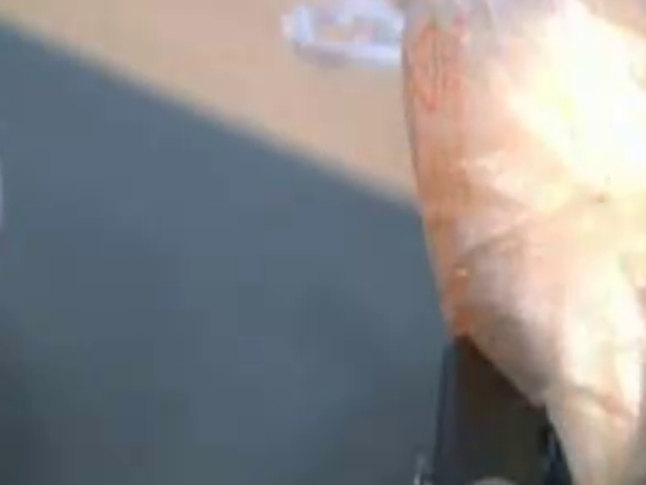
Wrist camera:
Please compare point <114, 30> and point <129, 159> and say which is nearer to the camera. Point <129, 159>
closer one? point <596, 253> / point <280, 342> Point <596, 253>
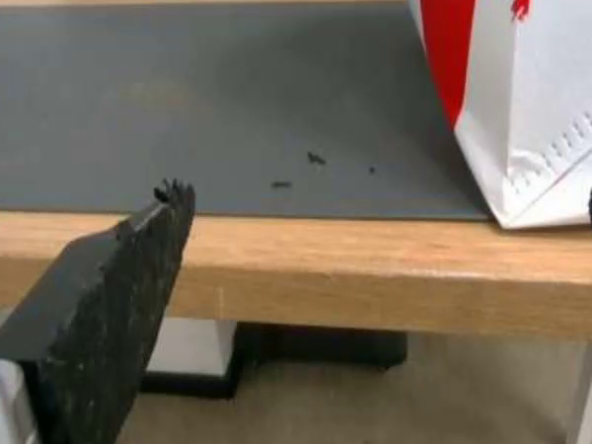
Please compare point <402, 283> and point <343, 168> and say which is nearer to the camera. Point <402, 283>
closer one? point <375, 81> / point <472, 185> Point <472, 185>
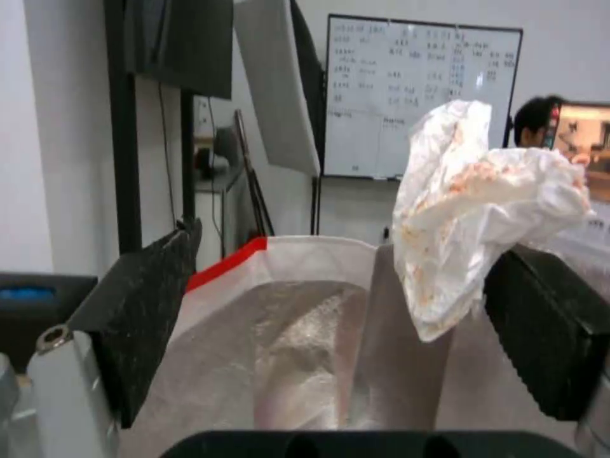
Please compare point <7, 223> and point <364, 100> and say which is nearer to the camera. Point <7, 223>
closer one? point <462, 68> / point <117, 111> Point <117, 111>
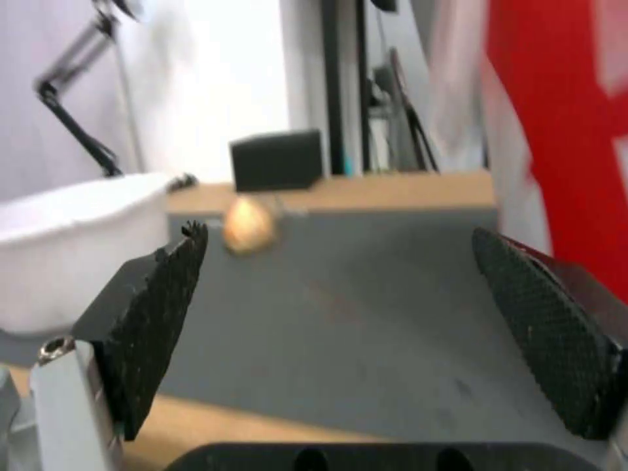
Please compare point <296, 252> and point <20, 178> and say which is nearer to the camera. Point <296, 252>
closer one? point <420, 113> / point <446, 420> Point <446, 420>
